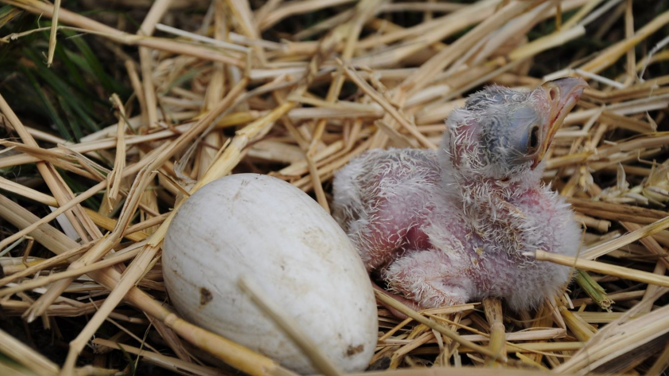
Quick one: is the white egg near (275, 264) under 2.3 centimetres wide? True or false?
false
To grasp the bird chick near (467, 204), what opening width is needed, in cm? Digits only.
6.0
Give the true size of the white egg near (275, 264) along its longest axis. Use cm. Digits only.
6.6
